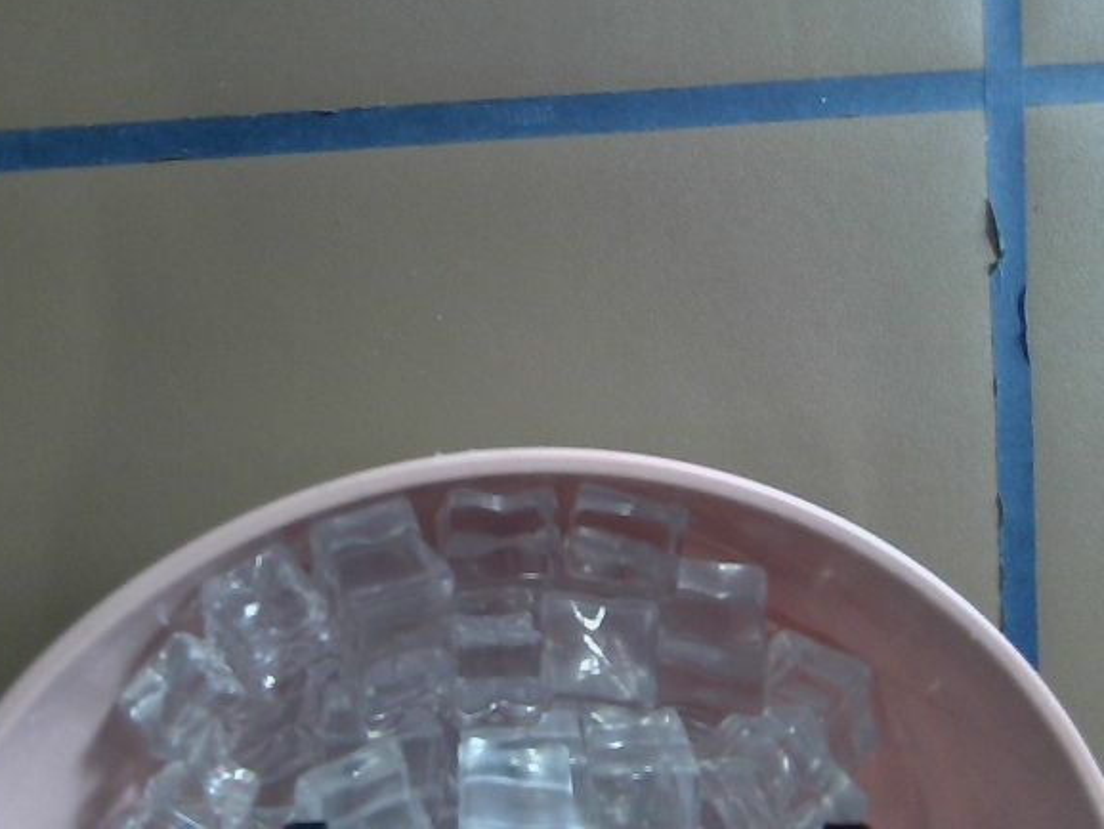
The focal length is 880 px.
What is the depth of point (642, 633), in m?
0.178
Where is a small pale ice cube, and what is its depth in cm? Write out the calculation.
Position in the image: (499, 537)
Opposite edges: (438, 536), (558, 536)
Size in pixels = 558 − 438 = 120 px
Actual size ≈ 2.4 cm
Distance = focal length × actual size ÷ size in pixels = 880 × 2.4 ÷ 120 = 17.6 cm
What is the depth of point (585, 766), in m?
0.173
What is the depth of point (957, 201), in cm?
22.8
